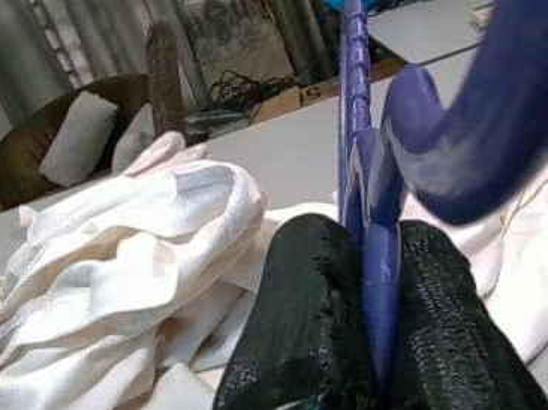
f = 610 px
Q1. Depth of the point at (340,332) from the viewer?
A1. 65 mm

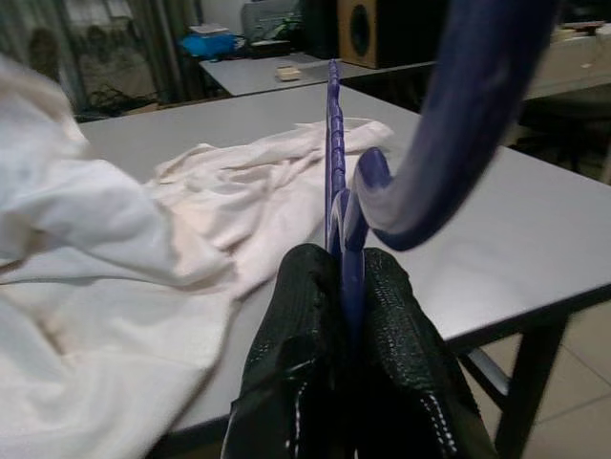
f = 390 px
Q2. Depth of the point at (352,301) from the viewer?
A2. 69 mm

